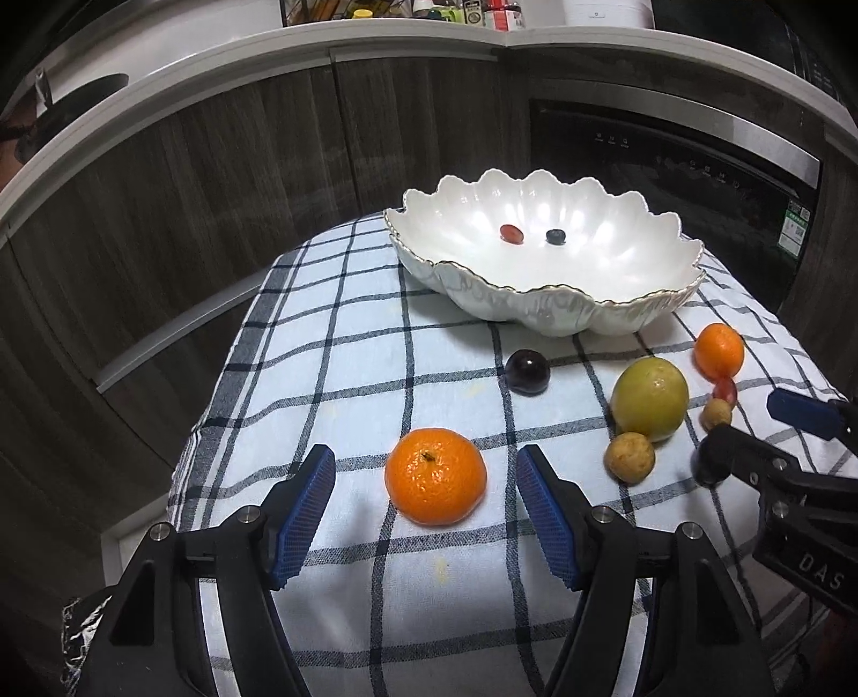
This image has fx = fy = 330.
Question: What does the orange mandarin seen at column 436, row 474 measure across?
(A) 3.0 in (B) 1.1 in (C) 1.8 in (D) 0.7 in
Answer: (C)

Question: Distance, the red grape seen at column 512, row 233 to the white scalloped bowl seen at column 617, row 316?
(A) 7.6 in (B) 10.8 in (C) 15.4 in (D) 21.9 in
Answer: (A)

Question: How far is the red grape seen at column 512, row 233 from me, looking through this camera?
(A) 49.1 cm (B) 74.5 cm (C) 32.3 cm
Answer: (C)

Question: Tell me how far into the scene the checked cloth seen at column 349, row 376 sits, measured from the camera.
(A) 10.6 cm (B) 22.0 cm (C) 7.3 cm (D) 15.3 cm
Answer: (B)

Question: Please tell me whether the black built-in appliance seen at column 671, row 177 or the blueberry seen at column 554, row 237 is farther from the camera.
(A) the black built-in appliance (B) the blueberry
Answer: (A)

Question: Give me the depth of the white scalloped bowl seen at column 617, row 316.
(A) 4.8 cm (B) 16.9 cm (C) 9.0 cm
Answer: (B)

